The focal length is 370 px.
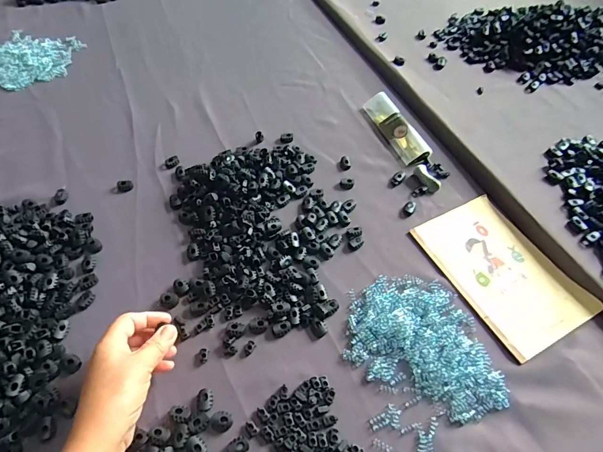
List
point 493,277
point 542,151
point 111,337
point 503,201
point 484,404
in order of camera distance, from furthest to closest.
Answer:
point 542,151 → point 503,201 → point 493,277 → point 484,404 → point 111,337

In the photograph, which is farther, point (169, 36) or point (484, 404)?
point (169, 36)

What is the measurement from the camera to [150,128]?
62.9cm

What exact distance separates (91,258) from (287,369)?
294mm

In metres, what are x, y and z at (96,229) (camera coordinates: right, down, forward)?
(-0.288, 0.005, 0.510)

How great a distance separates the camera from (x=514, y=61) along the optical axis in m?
0.768

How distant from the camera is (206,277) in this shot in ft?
1.562

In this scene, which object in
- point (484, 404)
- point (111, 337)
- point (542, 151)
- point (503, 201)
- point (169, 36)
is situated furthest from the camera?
point (169, 36)

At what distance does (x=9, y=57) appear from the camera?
2.320 feet

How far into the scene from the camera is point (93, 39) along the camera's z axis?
769mm

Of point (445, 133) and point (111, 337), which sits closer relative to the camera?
point (111, 337)

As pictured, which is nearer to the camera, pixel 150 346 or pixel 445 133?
pixel 150 346

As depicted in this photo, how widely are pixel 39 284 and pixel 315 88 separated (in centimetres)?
56.4

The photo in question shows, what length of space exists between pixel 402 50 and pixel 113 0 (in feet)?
2.249

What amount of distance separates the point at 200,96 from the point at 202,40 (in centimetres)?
19.7

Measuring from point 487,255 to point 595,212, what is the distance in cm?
16.5

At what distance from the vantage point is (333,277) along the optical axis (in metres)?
0.500

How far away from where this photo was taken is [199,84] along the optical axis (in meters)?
0.705

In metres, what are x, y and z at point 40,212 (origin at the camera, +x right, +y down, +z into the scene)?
(-0.371, -0.020, 0.512)

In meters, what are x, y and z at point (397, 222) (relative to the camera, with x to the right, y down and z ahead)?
(0.140, -0.005, 0.562)

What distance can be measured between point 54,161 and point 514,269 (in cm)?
70.7

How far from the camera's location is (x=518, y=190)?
0.587m

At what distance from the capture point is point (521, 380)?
0.441 m
